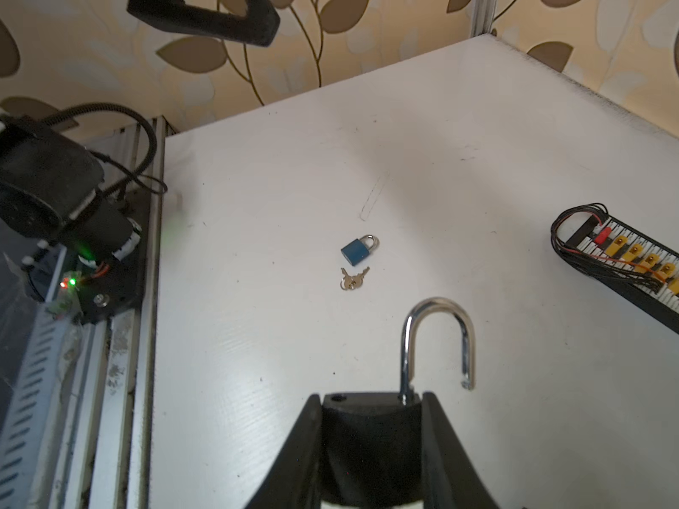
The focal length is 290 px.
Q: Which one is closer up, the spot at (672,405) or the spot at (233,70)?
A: spot at (672,405)
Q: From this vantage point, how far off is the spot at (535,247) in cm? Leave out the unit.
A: 29.6
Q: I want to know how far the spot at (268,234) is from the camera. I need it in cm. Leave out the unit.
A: 38.5
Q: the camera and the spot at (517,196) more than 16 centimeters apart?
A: Yes.
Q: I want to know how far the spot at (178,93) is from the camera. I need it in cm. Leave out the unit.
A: 58.3
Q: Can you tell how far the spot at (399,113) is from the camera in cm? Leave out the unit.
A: 48.2
